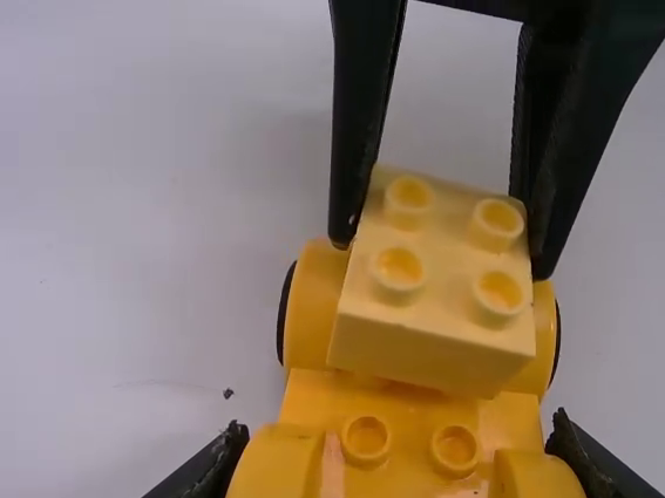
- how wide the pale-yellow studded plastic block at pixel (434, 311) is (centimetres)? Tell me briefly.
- roughly 3.2 cm
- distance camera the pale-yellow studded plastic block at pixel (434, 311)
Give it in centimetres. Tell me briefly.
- The pale-yellow studded plastic block at pixel (434, 311) sits about 7.7 cm away.
